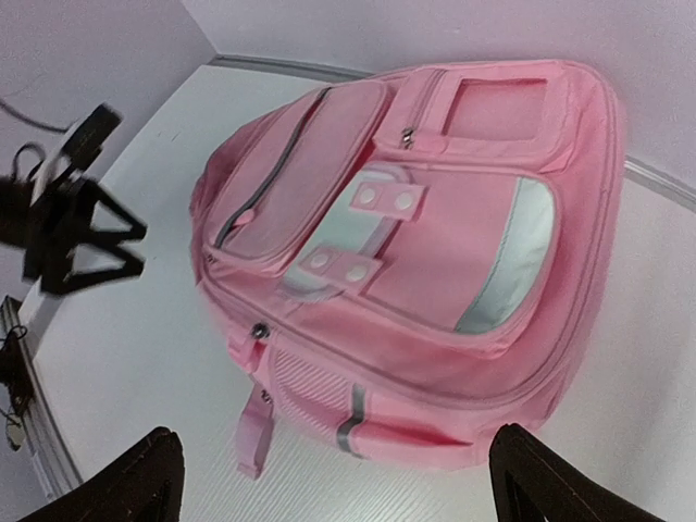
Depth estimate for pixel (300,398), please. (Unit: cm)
~27.2 centimeters

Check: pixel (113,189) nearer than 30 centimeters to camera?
No

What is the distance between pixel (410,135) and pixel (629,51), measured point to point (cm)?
~24.7 centimeters

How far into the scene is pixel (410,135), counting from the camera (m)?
~0.274 meters

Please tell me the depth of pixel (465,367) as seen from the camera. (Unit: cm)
~19.2 centimeters

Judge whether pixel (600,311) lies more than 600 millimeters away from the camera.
No

